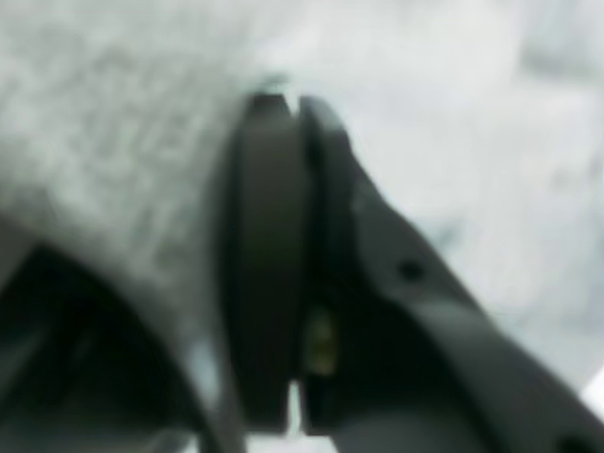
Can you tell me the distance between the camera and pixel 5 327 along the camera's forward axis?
0.079 metres

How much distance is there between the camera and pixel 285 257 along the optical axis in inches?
3.86

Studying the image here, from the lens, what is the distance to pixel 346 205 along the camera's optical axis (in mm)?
101

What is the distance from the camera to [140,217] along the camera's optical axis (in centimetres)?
9.6

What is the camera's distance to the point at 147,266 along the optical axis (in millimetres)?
93

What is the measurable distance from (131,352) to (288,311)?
2.0 cm

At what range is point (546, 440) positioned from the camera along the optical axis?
0.217 feet

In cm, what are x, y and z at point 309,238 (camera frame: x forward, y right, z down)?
(10.0, 0.1, 0.1)

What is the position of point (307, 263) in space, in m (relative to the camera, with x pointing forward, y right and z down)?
(0.100, 0.000, 0.005)

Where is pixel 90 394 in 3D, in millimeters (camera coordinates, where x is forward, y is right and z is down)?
(88, -24, 19)

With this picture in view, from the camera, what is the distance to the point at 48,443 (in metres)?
0.079

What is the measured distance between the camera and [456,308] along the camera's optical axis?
83mm

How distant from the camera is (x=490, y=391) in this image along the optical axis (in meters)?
0.071
